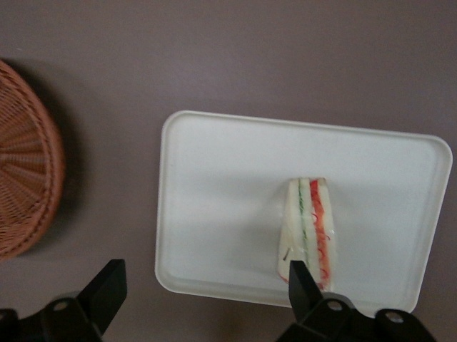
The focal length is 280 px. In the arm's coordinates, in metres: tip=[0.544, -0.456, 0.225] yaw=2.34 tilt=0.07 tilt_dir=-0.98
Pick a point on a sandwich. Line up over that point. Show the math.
Sandwich: pixel (309, 231)
Where the gripper would land: (232, 187)
Gap right in the picture: about 0.095 m
Gap up in the picture: about -0.042 m
Picture right, in the arm's axes = (cos(yaw), sin(yaw)) = (cos(2.34), sin(2.34)) = (-0.696, 0.718)
Picture up, in the arm's axes = (-sin(yaw), cos(yaw)) = (-0.718, -0.696)
Move = gap right * picture right + gap up * picture up = 0.095 * (-0.696, 0.718) + (-0.042) * (-0.718, -0.696) = (-0.036, 0.097) m
New position = tip + move = (0.544, -0.456) + (-0.036, 0.097) = (0.508, -0.359) m
Length of the move = sqrt((-0.036)^2 + 0.097^2) = 0.103 m
Lined up to begin with (within 0.02 m)? 0.103 >= 0.02, so no
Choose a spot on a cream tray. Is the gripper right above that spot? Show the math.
Cream tray: pixel (214, 184)
Where the gripper would land: (232, 187)
Gap right in the picture: about -0.025 m
Gap up in the picture: about 0.005 m
Picture right, in the arm's axes = (cos(yaw), sin(yaw)) = (cos(2.34), sin(2.34)) = (-0.696, 0.718)
Picture up, in the arm's axes = (-sin(yaw), cos(yaw)) = (-0.718, -0.696)
Move = gap right * picture right + gap up * picture up = -0.025 * (-0.696, 0.718) + 0.005 * (-0.718, -0.696) = (0.014, -0.021) m
New position = tip + move = (0.544, -0.456) + (0.014, -0.021) = (0.558, -0.477) m
Length of the move = sqrt(0.014^2 + (-0.021)^2) = 0.025 m
Lined up (within 0.02 m)? 0.025 >= 0.02, so no
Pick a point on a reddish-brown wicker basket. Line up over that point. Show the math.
Reddish-brown wicker basket: pixel (22, 184)
Where the gripper would land: (232, 187)
Gap right in the picture: about -0.298 m
Gap up in the picture: about 0.007 m
Picture right, in the arm's axes = (cos(yaw), sin(yaw)) = (cos(2.34), sin(2.34)) = (-0.696, 0.718)
Picture up, in the arm's axes = (-sin(yaw), cos(yaw)) = (-0.718, -0.696)
Move = gap right * picture right + gap up * picture up = -0.298 * (-0.696, 0.718) + 0.007 * (-0.718, -0.696) = (0.202, -0.219) m
New position = tip + move = (0.544, -0.456) + (0.202, -0.219) = (0.746, -0.675) m
Length of the move = sqrt(0.202^2 + (-0.219)^2) = 0.298 m
Lined up to begin with (within 0.02 m)? 0.298 >= 0.02, so no
